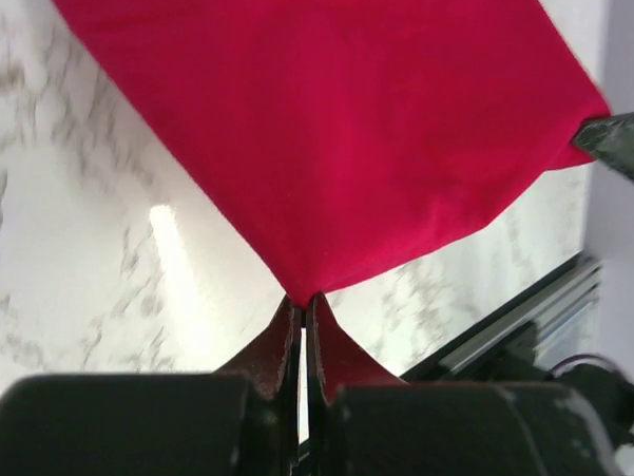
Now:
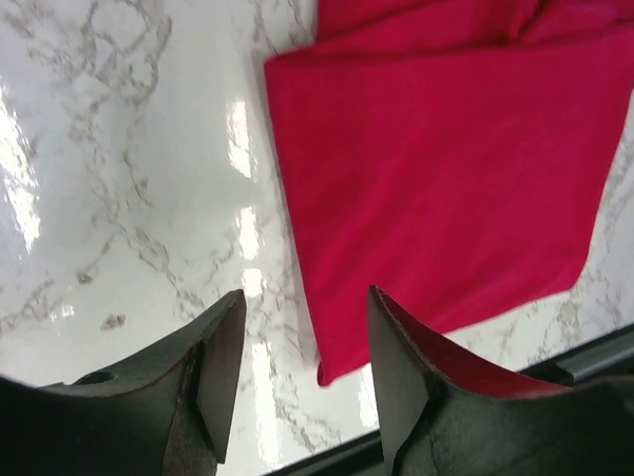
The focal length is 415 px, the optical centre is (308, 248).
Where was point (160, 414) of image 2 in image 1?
on the gripper
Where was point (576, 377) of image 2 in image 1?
[453, 371]
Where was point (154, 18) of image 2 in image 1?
out of view
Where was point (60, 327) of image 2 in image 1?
out of view
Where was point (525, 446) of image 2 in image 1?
on the gripper
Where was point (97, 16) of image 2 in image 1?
out of view
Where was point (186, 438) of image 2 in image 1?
on the gripper
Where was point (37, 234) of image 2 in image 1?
out of view
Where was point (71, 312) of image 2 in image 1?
out of view
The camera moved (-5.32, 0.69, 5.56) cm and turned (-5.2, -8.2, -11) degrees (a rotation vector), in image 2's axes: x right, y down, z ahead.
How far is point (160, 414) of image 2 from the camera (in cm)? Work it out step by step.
In image 1: it moves with the camera, so can't triangulate
Estimated depth: about 6.4 cm
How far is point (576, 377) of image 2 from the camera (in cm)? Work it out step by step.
In image 1: (453, 371)
Lens distortion: small
Corrected for the turn = (453, 371) rotated by (5.2, 8.2, 11) degrees = (494, 369)
Disparity in x = 494 - 576 = -82 px
Pixels from centre = 494 - 308 = 186 px
Depth = (focal length * move right - pixels from centre * move ahead) / disparity = (415 * (-5.32) - 186 * 5.56) / (-82) = (-2207.8 - 1034.16) / (-82) = -3241.96 / (-82) = 39.5 cm
